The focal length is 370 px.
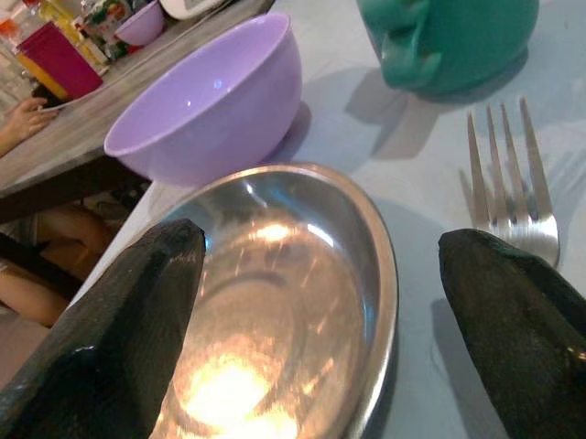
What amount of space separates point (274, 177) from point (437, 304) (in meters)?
0.086

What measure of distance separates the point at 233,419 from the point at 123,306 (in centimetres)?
9.3

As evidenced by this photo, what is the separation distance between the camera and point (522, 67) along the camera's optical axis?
182 mm

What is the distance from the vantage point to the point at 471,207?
0.470ft

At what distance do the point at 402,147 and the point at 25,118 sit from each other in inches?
40.85

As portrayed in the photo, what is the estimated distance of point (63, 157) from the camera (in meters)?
0.586

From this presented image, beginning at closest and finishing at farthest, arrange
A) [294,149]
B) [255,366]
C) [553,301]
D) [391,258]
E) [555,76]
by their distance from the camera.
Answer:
[553,301] → [391,258] → [255,366] → [555,76] → [294,149]

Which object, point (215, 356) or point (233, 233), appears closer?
point (215, 356)

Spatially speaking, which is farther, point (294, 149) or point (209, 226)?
point (294, 149)

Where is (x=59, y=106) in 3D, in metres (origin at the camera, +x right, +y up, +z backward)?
(-0.574, 0.267, -0.912)

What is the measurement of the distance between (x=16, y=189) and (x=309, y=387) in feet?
2.436

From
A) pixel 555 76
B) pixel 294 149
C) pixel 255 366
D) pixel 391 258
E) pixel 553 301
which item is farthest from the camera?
pixel 294 149

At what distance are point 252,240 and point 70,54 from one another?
902mm

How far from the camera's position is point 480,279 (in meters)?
0.080

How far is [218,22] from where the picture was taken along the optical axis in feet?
2.150

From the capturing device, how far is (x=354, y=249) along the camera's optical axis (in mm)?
139

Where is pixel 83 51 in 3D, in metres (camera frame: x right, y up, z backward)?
(-0.535, 0.420, -0.950)

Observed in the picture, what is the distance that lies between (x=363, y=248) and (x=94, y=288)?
8.7 cm

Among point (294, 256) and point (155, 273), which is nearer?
point (155, 273)

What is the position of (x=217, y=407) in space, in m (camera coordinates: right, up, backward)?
(-0.028, -0.073, -0.140)

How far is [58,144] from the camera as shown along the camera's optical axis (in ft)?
2.257

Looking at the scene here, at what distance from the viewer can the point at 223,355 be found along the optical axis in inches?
6.06

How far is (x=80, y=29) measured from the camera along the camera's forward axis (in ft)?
3.167
